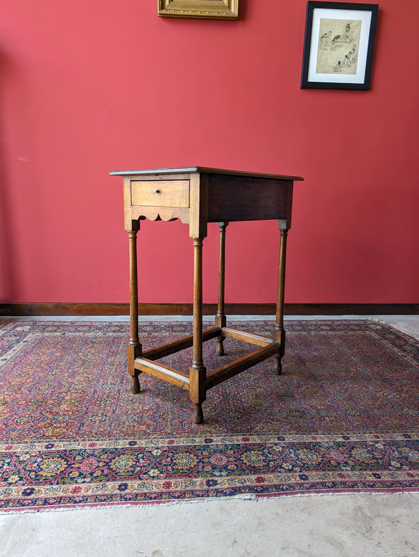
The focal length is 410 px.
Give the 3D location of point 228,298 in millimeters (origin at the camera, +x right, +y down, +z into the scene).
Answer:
(147, 150, 3125)

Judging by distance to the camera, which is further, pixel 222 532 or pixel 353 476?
pixel 353 476

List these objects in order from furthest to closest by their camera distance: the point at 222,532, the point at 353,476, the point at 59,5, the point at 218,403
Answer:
the point at 59,5 → the point at 218,403 → the point at 353,476 → the point at 222,532

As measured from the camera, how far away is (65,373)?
2.10 metres

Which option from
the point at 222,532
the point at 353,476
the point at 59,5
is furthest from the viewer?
the point at 59,5

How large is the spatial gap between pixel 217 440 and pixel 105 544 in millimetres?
560

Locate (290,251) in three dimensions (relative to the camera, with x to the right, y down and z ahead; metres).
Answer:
(0.61, -0.20, 3.10)

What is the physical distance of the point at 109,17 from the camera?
9.00ft

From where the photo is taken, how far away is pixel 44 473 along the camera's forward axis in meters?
1.35

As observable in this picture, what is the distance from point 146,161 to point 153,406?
1.81 metres

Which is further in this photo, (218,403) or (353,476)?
(218,403)

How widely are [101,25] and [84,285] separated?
180 cm

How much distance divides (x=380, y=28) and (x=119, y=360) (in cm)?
287

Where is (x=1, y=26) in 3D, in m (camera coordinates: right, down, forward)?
(-1.40, -1.69, 2.73)

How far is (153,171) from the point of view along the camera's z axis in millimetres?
1595

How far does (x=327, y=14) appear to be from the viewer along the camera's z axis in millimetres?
2809

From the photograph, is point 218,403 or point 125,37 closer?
point 218,403

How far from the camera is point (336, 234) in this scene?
3.10 m

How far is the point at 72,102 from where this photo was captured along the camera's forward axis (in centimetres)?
283

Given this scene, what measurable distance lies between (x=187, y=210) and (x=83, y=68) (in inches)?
74.1

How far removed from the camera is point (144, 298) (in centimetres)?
310

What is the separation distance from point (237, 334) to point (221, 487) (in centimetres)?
106

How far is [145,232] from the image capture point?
3.01 meters
